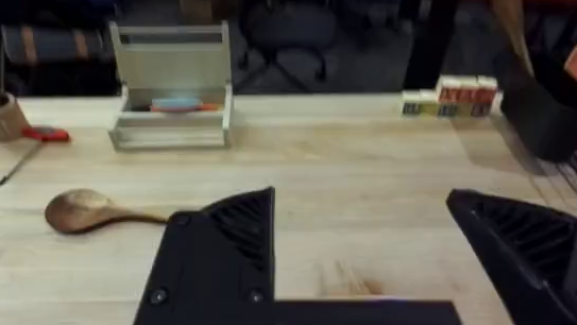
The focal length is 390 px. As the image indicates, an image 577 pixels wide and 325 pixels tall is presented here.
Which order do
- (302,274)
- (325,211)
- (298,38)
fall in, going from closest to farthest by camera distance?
1. (302,274)
2. (325,211)
3. (298,38)

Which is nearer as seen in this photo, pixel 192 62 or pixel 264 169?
pixel 264 169

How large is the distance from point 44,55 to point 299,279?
1.096 meters

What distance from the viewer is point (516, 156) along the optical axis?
61.9 centimetres

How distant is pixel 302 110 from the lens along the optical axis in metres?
0.702

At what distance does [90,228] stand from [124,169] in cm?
11.3

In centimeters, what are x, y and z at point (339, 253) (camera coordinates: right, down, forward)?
(6.3, 11.3, 48.2)

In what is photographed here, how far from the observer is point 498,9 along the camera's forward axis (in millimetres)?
592

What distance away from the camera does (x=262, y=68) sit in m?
2.108

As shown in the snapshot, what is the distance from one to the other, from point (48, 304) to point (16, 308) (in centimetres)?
3.4

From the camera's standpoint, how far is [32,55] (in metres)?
1.114

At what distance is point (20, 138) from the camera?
63.5 centimetres

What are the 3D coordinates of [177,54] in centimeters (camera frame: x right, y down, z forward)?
(-18.2, -17.8, 63.3)

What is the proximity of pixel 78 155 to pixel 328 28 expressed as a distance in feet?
5.018

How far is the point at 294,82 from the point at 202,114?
152.1 cm

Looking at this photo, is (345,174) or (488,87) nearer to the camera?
(345,174)

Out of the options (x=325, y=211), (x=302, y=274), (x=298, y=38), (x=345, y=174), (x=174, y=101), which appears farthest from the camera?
(x=298, y=38)

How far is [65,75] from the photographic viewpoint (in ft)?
3.871

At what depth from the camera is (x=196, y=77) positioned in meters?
0.657

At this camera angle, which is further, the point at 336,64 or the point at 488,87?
the point at 336,64

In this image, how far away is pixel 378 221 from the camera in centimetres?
51.9

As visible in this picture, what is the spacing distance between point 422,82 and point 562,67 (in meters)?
1.261

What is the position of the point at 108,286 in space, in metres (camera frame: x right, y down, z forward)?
(-0.209, 0.144, 0.444)
